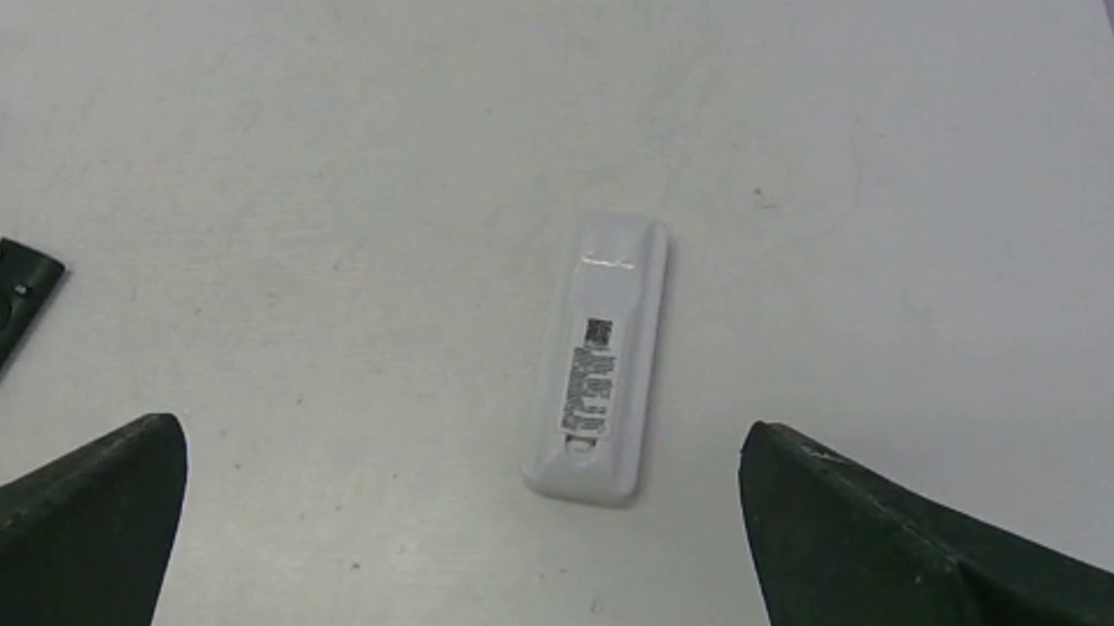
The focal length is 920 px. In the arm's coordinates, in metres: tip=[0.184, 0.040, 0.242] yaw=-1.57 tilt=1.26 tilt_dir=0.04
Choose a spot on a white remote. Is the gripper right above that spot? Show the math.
White remote: pixel (599, 360)
Where the gripper would land: (532, 595)
Gap right in the picture ≈ 0.030 m
Gap up in the picture ≈ 0.093 m
Picture right, in the arm's axes = (cos(yaw), sin(yaw)) = (cos(-1.57), sin(-1.57)) = (0.001, -1.000)
Picture up, in the arm's axes = (-sin(yaw), cos(yaw)) = (1.000, 0.001)
Move = gap right × picture right + gap up × picture up = 0.030 × (0.001, -1.000) + 0.093 × (1.000, 0.001) = (0.093, -0.030) m
New position = tip + move = (0.184, 0.040) + (0.093, -0.030) = (0.277, 0.010) m
Length of the move = √(0.093² + (-0.030)²) = 0.098 m
Lined up (within 0.02 m)? 0.098 ≥ 0.02, so no
